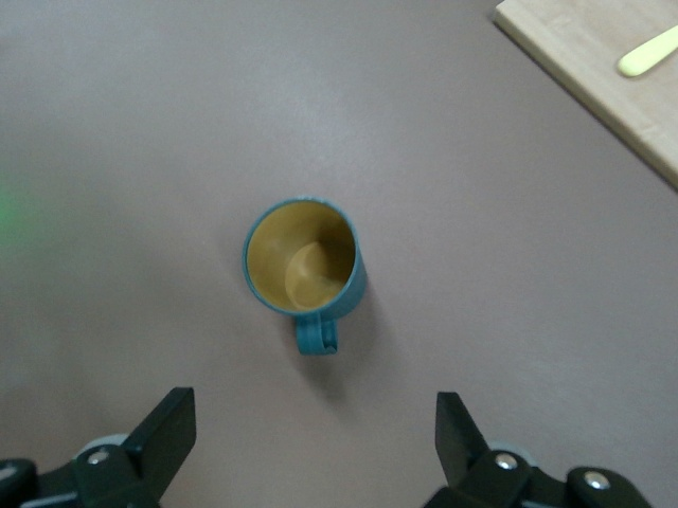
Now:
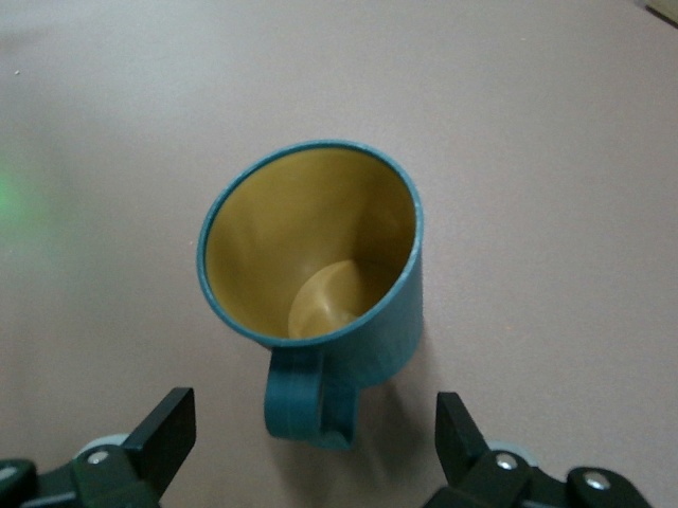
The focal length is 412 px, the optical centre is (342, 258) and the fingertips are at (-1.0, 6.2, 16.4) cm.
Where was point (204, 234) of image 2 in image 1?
[244, 261]
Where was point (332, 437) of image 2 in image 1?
[328, 349]
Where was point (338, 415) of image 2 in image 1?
[327, 336]
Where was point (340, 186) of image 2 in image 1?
[307, 214]
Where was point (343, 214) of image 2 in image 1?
[310, 223]
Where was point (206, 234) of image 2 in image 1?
[245, 261]
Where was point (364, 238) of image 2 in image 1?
[324, 229]
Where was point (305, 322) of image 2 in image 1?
[296, 285]
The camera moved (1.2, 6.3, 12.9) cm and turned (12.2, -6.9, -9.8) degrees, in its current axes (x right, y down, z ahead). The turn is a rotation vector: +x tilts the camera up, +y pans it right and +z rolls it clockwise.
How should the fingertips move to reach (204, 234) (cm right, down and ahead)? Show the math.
Match in image 1: (244, 261)
Lens distortion: small
Without the rotation = (244, 261) rotated by (-12.2, 6.9, 9.8) degrees = (287, 336)
Parallax in y = 336 - 234 = 102 px
Pixels from centre = 336 - 258 = 78 px
Depth = (focal length * move down - pixels from centre * move ahead) / parallax = (412 * 6.3 - 78 * 12.9) / 102 = (2595.6 - 1006.2) / 102 = 1589.4 / 102 = 15.6 cm
Right of the camera = (x - centre x) * depth / focal length = (204 - 342) * 15.6 / 412 = -5.2 cm
Down from the camera = (y - centre y) * depth / focal length = (234 - 258) * 15.6 / 412 = -0.9 cm
From the fingertips = (right, down, depth) - fingertips = (-5.2, -0.9, 15.6) - (-1.0, 6.2, 16.4) = (-4.2, -7.1, -0.8) cm
Would closing now pinch that exact spot? no
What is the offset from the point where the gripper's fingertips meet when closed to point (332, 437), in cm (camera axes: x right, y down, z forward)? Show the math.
Match in image 1: (328, 349)
Lens distortion: small
Without the rotation = (328, 349) rotated by (-12.2, 6.9, 9.8) degrees = (354, 447)
Parallax in x = 354 - 332 = 22 px
Pixels from centre = 354 - 342 = 12 px
Depth = (focal length * move right - pixels from centre * move ahead) / parallax = (412 * 1.2 - 12 * 12.9) / 22 = (494.4 - 154.8) / 22 = 339.6 / 22 = 15.4 cm
Right of the camera = (x - centre x) * depth / focal length = (332 - 342) * 15.4 / 412 = -0.4 cm
Down from the camera = (y - centre y) * depth / focal length = (437 - 258) * 15.4 / 412 = 6.7 cm
From the fingertips = (right, down, depth) - fingertips = (-0.4, 6.7, 15.4) - (-1.0, 6.2, 16.4) = (0.6, 0.5, -1.0) cm
Would closing now pinch that exact spot? yes
